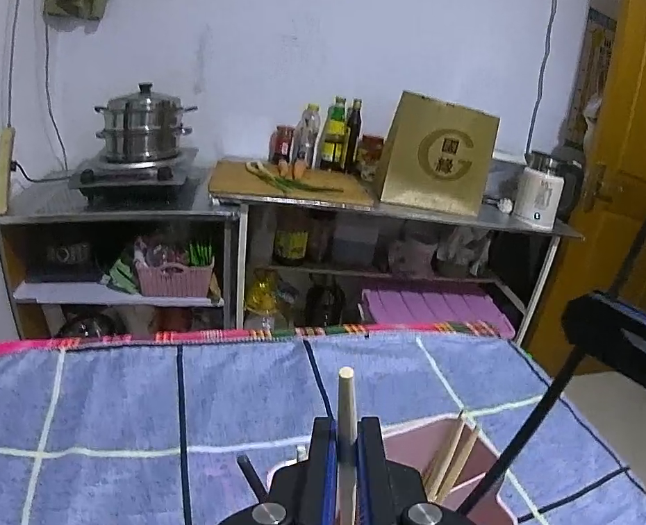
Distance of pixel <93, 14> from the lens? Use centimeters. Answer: about 112.5 centimetres
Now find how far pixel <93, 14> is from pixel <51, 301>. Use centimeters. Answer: about 96.5 centimetres
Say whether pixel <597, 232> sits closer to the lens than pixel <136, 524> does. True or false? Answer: false
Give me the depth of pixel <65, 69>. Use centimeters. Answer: about 120.9 centimetres
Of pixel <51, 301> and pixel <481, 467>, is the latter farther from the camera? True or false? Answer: false
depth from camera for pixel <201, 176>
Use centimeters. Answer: about 130.6 centimetres
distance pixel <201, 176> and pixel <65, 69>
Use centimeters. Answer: about 69.2 centimetres
